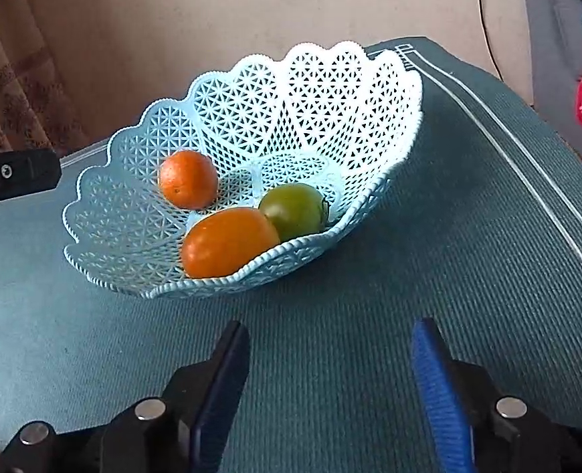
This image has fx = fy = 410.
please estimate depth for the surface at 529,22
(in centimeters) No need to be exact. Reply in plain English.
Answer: The surface at 529,22 is at a depth of 122 cm.
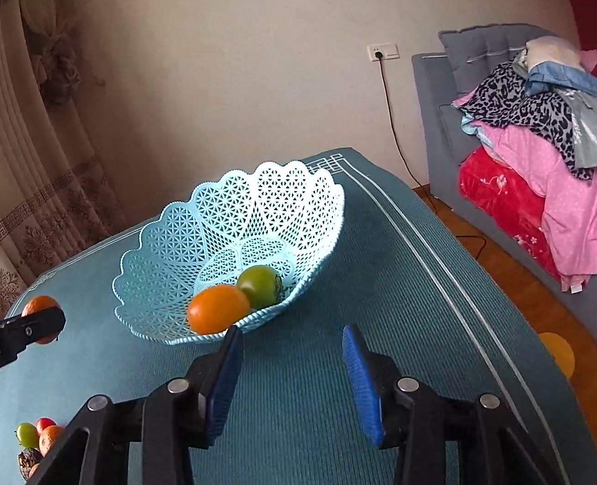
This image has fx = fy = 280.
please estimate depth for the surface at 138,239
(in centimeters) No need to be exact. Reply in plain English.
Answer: The surface at 138,239 is at a depth of 43 cm.
